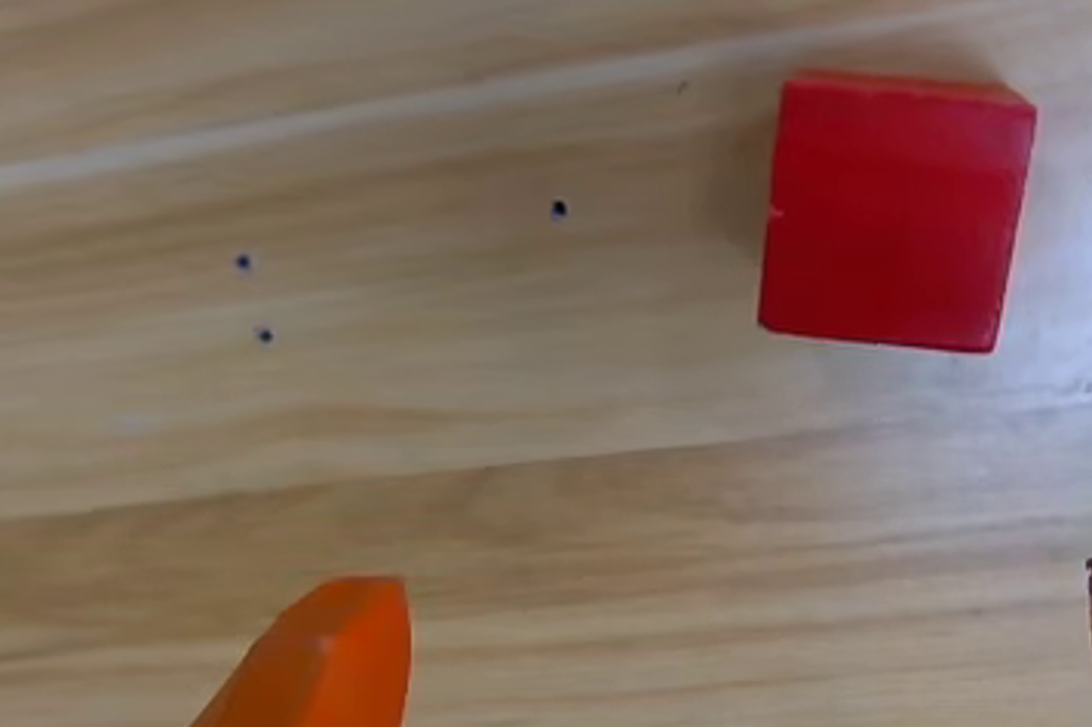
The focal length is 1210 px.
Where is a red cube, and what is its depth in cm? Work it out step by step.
Position in the image: (900, 213)
Endpoints: (769, 198), (1020, 221)
Size in pixels = √((1020 - 769)² + (221 - 198)²) = 252 px
True size ≈ 4.0 cm
Distance from the camera = focal length · true size / size in pixels = 1210 · 4.0 / 252 = 19.2 cm
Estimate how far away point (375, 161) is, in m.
0.242
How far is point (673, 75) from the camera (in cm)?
22.7
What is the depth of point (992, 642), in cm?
26.7
